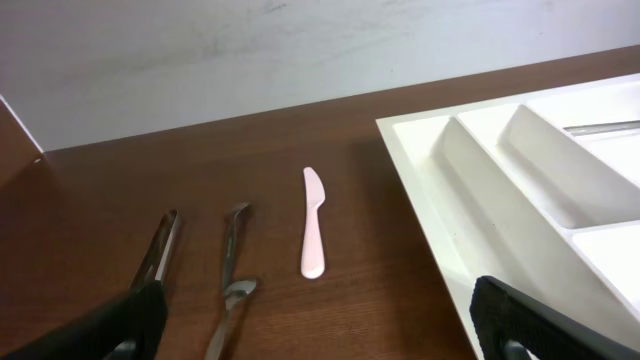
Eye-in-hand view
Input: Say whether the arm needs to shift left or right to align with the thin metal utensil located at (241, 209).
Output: Left.
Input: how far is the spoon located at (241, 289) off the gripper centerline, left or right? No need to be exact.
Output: Left by 7 cm.
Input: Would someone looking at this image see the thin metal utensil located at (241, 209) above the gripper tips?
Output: Yes.
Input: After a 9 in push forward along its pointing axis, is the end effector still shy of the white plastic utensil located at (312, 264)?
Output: No.
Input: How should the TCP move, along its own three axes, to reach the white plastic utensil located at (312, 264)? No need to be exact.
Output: Left by 1 cm, down by 13 cm, forward by 17 cm.
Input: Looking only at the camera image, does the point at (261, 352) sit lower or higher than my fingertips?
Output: Lower.
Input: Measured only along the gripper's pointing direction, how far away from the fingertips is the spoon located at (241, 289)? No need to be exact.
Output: Approx. 15 cm.
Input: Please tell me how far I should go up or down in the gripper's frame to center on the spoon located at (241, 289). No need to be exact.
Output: Down by 14 cm.
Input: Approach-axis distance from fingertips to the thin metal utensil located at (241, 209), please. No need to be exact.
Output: Approx. 26 cm.
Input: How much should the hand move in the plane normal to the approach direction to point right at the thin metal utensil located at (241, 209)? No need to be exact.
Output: Left by 9 cm, down by 13 cm.
